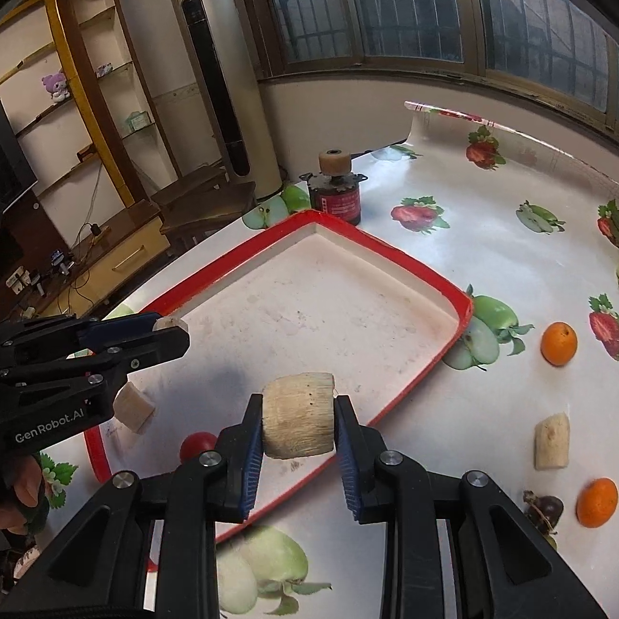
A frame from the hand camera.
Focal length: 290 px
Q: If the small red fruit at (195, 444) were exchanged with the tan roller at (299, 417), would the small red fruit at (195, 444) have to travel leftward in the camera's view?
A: no
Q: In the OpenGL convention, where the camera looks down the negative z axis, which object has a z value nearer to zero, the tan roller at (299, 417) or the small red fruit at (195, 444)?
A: the tan roller
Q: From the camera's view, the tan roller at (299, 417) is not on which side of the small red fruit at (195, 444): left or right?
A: left
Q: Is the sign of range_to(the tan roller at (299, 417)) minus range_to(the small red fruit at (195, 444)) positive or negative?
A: negative
